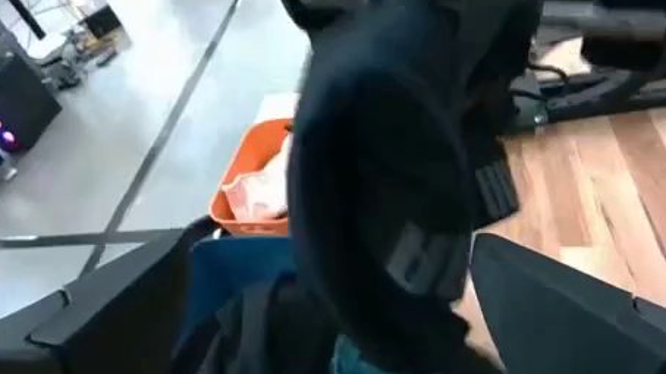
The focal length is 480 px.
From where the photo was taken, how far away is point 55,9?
4128mm

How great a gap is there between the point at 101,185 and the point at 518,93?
7.809 feet

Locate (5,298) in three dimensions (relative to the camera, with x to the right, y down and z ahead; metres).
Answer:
(-1.527, 0.520, 2.074)

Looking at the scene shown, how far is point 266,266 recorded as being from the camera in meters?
0.503

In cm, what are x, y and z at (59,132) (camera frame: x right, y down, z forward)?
(-190.1, -37.7, 312.4)

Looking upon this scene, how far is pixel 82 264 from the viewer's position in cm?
208.1

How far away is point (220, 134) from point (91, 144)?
997 mm

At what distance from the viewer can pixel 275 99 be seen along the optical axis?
0.904 m

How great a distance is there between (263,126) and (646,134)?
50.4cm

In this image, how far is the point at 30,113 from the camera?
308.7 centimetres

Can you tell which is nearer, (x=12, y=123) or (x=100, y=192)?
(x=100, y=192)

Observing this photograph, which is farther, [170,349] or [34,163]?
[34,163]

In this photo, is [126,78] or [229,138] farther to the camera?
[126,78]

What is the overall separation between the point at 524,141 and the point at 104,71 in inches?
146.81

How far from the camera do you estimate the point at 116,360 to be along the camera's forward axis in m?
0.069

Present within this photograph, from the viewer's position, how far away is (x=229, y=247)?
1.666 feet

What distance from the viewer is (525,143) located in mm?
659

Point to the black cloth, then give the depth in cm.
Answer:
[407,163], 17.5 cm
